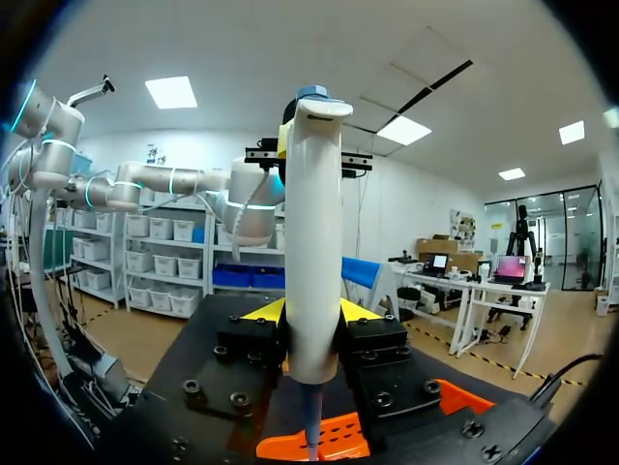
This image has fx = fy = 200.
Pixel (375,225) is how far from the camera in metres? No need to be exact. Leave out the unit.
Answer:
3.2
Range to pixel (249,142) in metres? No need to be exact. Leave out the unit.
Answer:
2.7
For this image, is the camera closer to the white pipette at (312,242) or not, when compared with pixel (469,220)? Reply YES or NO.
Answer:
YES
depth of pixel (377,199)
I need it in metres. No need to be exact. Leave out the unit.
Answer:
3.2
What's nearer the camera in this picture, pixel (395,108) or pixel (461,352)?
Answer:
pixel (461,352)
